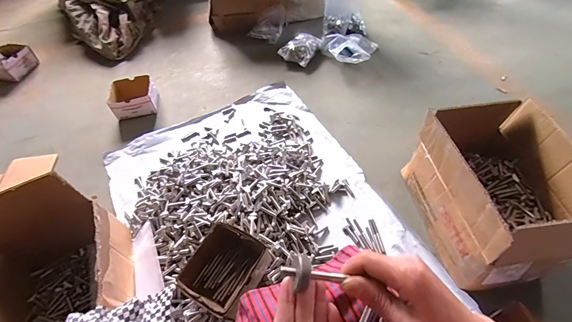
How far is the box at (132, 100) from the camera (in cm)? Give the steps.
Edges: (106, 103), (158, 93)
True span: about 20.5 cm
Apparent span = sqrt((158 - 106)^2 + (103 - 93)^2) = 53 px
Focal length: about 300 px
Depth = focal length * true span / apparent span = 300 * 20.5 / 53 = 116.0 cm
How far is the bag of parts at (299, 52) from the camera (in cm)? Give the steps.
Edges: (309, 34), (288, 61)
True span: about 15.0 cm
Apparent span = sqrt((309 - 288)^2 + (61 - 34)^2) = 34 px
Depth = focal length * true span / apparent span = 300 * 15.0 / 34 = 132.4 cm
